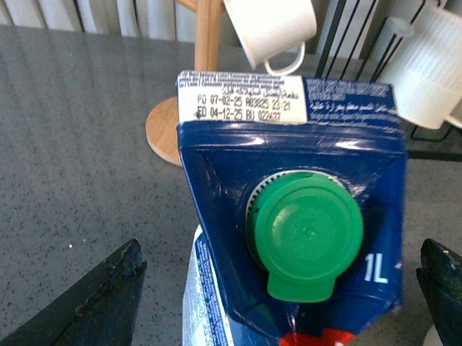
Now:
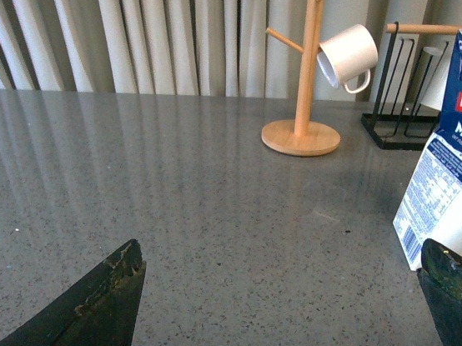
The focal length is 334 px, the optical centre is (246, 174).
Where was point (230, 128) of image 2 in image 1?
[108, 104]
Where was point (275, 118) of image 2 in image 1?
hidden
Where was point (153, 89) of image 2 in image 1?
[9, 17]
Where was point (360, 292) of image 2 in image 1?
out of view
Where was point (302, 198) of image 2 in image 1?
[175, 268]
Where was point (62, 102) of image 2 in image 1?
out of view
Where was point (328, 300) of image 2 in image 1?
out of view
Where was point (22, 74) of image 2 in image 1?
out of view
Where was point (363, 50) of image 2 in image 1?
[292, 15]
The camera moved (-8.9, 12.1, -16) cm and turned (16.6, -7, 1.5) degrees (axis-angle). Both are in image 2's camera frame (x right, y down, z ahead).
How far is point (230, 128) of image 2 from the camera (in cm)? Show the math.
In image 1: (108, 104)
Lens distortion: small
Without the rotation = (108, 104) rotated by (-16.6, 7, -1.5) degrees = (155, 206)
Disparity in y = 206 - 128 = 78 px
Pixels from centre = 206 - 174 = 32 px
Depth = (focal length · move down - pixels from centre · move ahead) / disparity = (334 · 12.1 - 32 · (-16)) / 78 = (4041.4 - (-512)) / 78 = 4553.4 / 78 = 58.4 cm
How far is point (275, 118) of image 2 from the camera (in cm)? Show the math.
In image 1: hidden, so can't triangulate
Depth by eye ≈ 63.5 cm
